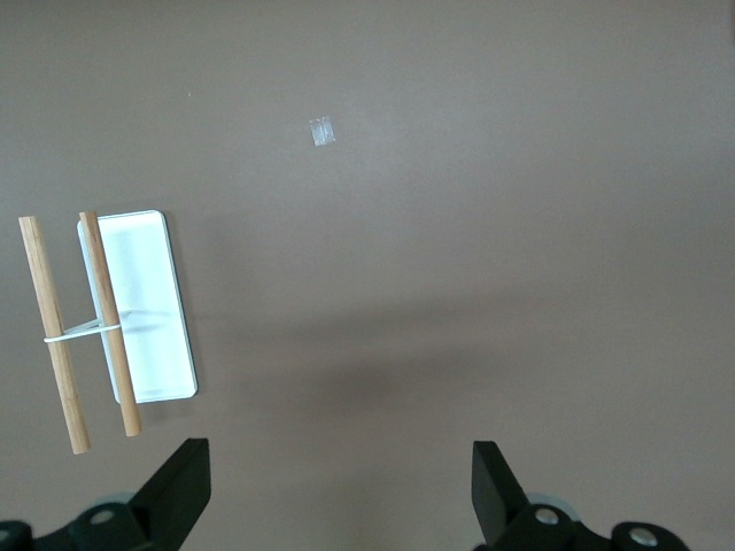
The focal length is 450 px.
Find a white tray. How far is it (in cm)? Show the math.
Location: (136, 241)
Endpoints: (130, 213), (167, 399)
Size in pixels = √((167 − 130)² + (399 − 213)²) = 190 px
True size ≈ 24.1 cm
Depth = focal length × true size / size in pixels = 450 × 24.1 / 190 = 57.1 cm
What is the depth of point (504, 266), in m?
0.545
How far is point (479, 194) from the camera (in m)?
0.533
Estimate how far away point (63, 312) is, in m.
0.563
